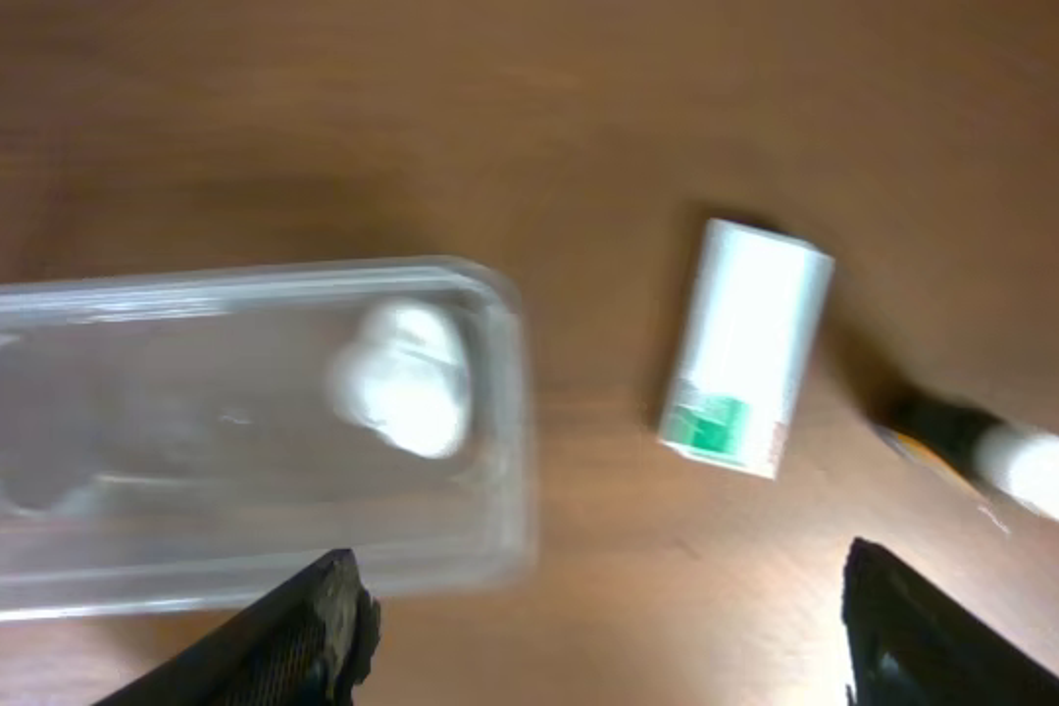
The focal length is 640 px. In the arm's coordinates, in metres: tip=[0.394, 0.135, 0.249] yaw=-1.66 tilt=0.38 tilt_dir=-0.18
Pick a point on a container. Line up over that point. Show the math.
Container: at (167, 473)
Where the gripper would land: (564, 391)
Error right in the image ~ -0.222 m
Error up in the image ~ -0.047 m
Image right, in the arm's axes = (cos(yaw), sin(yaw)) = (cos(-1.66), sin(-1.66)) = (-0.089, -0.996)
Image up, in the arm's axes = (-sin(yaw), cos(yaw)) = (0.996, -0.089)
Move = error right * image right + error up * image up = -0.222 * (-0.089, -0.996) + (-0.047) * (0.996, -0.089) = (-0.027, 0.225) m
New position = tip + move = (0.394, 0.135) + (-0.027, 0.225) = (0.367, 0.360) m
Distance to move = sqrt((-0.027)**2 + 0.225**2) = 0.227 m
Lined up before moving (within 0.02 m)? 0.227 >= 0.02, so no
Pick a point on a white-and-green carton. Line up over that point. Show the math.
White-and-green carton: at (761, 287)
Where the gripper would land: (564, 391)
Error right in the image ~ 0.101 m
Error up in the image ~ 0.058 m
Image right, in the arm's axes = (cos(yaw), sin(yaw)) = (cos(-1.66), sin(-1.66)) = (-0.089, -0.996)
Image up, in the arm's axes = (-sin(yaw), cos(yaw)) = (0.996, -0.089)
Move = error right * image right + error up * image up = 0.101 * (-0.089, -0.996) + 0.058 * (0.996, -0.089) = (0.049, -0.106) m
New position = tip + move = (0.394, 0.135) + (0.049, -0.106) = (0.443, 0.029) m
Distance to move = sqrt(0.049**2 + (-0.106)**2) = 0.117 m
Lined up before moving (within 0.02 m)? 0.117 >= 0.02, so no
